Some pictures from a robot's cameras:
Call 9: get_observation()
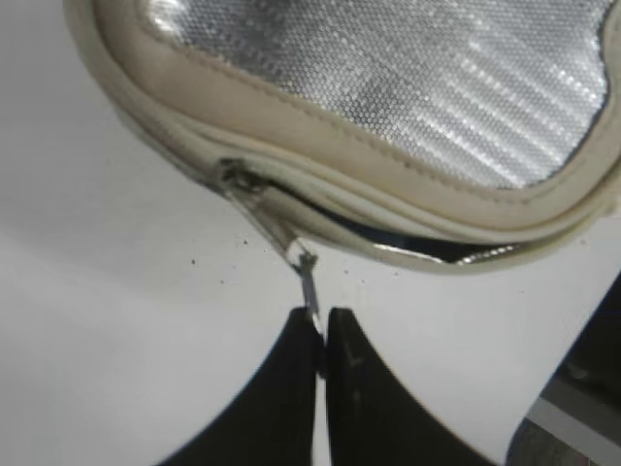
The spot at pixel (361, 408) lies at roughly 76 mm from the camera.
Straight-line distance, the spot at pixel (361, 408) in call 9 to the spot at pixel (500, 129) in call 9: 74 mm.
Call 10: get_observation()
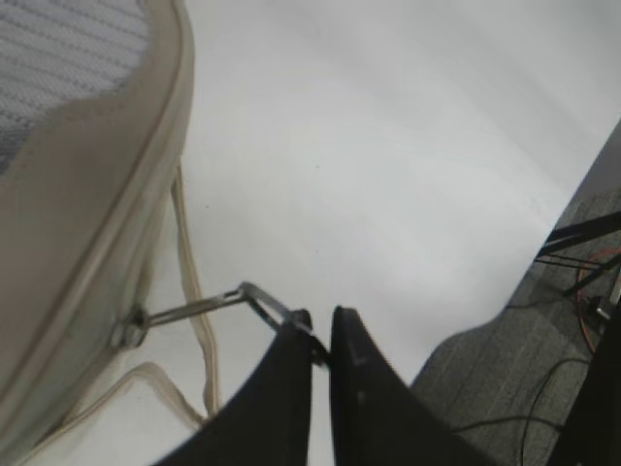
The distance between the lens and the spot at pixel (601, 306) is 1113 mm.
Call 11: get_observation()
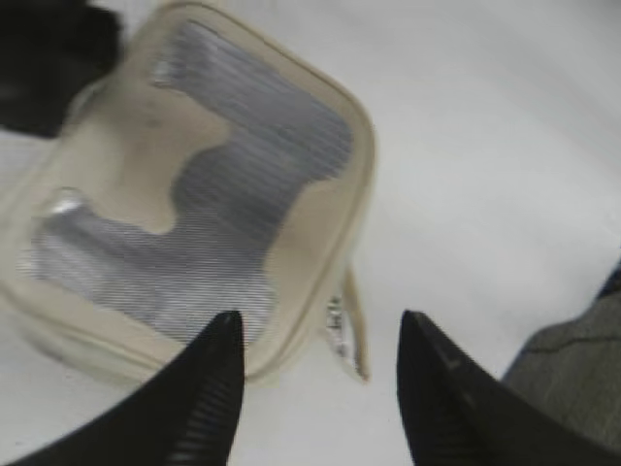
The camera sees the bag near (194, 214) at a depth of 227 mm.
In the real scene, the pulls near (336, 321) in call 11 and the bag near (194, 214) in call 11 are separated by 174 mm, point to point.
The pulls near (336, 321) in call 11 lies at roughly 363 mm from the camera.
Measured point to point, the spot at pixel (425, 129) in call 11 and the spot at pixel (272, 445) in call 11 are 286 mm apart.
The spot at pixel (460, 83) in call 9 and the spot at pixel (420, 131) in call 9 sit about 14 mm from each other.
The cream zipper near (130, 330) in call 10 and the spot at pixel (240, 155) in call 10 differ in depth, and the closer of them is the cream zipper near (130, 330) in call 10.
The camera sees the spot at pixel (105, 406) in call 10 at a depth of 247 mm.
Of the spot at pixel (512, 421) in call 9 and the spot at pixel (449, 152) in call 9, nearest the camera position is the spot at pixel (449, 152) in call 9.
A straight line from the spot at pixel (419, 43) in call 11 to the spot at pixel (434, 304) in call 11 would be 247 mm long.
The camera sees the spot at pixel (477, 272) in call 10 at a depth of 337 mm.
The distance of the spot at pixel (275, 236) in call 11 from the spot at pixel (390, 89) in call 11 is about 260 mm.
